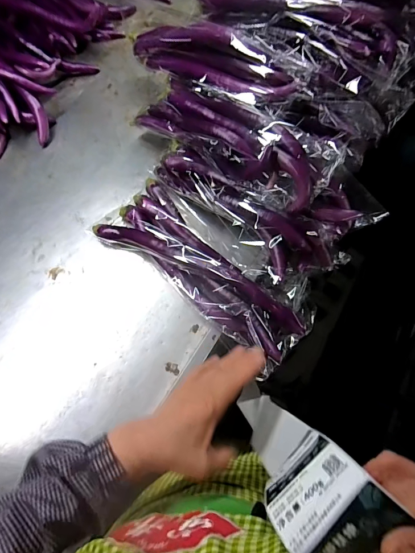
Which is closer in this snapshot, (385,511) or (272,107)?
(385,511)

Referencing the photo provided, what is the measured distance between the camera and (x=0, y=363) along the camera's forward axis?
0.565 meters

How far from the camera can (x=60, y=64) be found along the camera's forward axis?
77.0cm

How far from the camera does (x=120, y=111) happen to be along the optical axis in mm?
750

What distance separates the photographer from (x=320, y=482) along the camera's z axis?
0.668 ft

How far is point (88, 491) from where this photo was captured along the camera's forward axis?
0.300 m

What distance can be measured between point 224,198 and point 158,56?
33.8 cm

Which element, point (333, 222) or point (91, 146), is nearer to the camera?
point (333, 222)

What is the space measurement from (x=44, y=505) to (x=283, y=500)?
217 millimetres

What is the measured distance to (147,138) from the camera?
708mm

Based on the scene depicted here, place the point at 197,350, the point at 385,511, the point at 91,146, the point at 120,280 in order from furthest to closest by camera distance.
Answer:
the point at 91,146
the point at 120,280
the point at 197,350
the point at 385,511

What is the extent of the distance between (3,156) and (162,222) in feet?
1.385

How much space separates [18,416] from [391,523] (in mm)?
542

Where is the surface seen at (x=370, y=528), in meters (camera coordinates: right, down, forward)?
(0.089, 0.137, 0.183)

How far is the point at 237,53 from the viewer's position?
54.7cm

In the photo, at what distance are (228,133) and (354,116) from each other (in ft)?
0.683

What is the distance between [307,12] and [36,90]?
1.768 feet

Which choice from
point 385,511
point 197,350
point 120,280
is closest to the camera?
point 385,511

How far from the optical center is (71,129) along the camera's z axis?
2.433ft

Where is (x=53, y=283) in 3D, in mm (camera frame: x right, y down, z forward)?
(-275, 11, 605)

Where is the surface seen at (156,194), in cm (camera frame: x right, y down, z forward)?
(-9.5, -15.4, 63.3)

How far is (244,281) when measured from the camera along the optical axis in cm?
51.7

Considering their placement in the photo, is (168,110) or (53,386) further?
(168,110)
